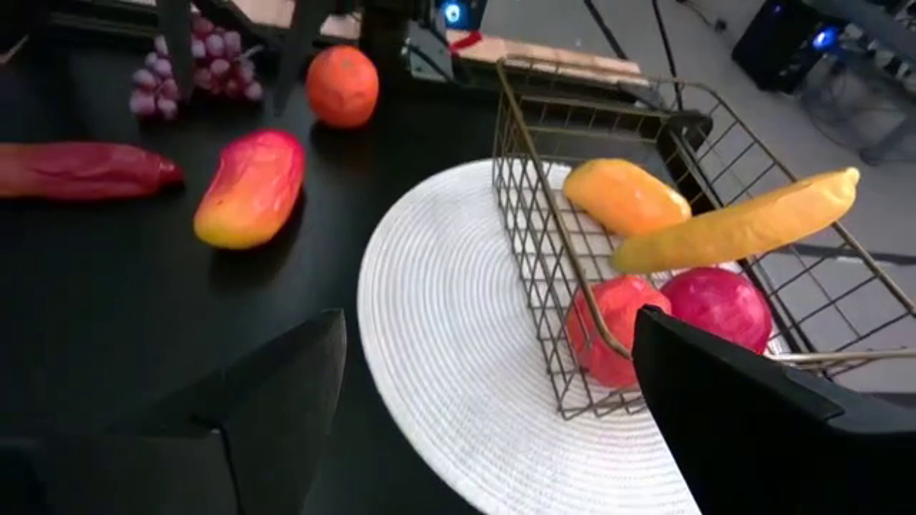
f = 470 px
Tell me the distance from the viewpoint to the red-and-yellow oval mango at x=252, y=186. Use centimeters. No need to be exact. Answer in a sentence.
From where the picture was taken, the red-and-yellow oval mango at x=252, y=186 is about 34 centimeters away.

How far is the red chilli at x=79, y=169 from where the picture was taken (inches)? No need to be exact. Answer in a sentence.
The distance between the lens and the red chilli at x=79, y=169 is 13 inches.

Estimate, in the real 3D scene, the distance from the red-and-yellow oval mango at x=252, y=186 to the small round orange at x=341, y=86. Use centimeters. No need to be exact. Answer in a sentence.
The red-and-yellow oval mango at x=252, y=186 and the small round orange at x=341, y=86 are 15 centimeters apart.

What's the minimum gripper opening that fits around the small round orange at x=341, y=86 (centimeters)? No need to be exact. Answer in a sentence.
Side to side, the width of the small round orange at x=341, y=86 is about 7 centimeters.

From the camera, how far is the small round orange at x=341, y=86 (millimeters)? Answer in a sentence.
From the viewpoint of this photo, the small round orange at x=341, y=86 is 428 millimeters away.

